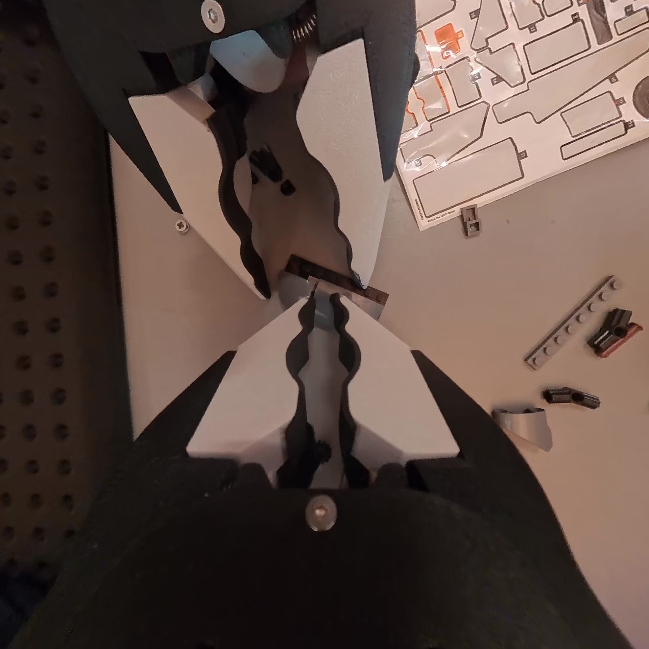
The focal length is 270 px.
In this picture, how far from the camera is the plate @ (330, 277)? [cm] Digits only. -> 16.6
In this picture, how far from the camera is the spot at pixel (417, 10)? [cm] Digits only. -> 15.3
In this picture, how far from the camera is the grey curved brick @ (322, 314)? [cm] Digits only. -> 16.5
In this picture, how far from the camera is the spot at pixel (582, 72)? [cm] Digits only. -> 14.7
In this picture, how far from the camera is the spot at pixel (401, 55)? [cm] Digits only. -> 7.8
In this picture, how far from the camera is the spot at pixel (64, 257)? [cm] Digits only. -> 16.5
